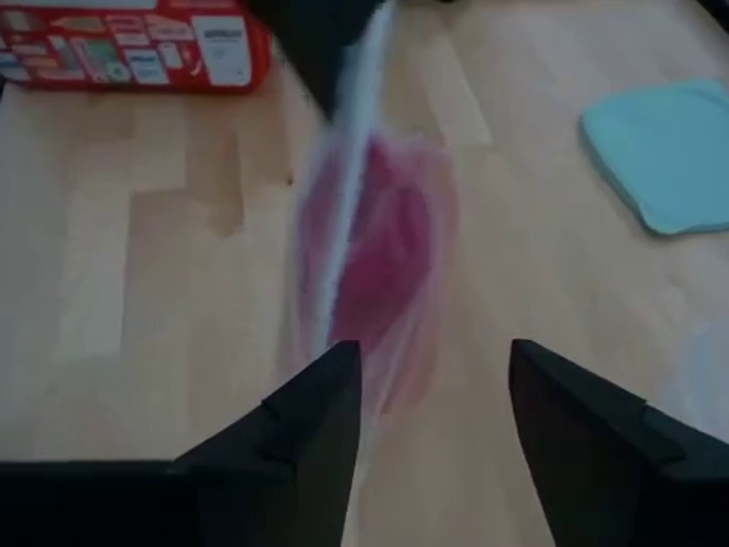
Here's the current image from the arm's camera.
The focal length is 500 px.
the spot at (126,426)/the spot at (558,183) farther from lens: the spot at (558,183)
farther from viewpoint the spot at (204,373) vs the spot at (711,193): the spot at (711,193)
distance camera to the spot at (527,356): 9.4 cm
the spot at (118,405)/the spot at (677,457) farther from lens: the spot at (118,405)
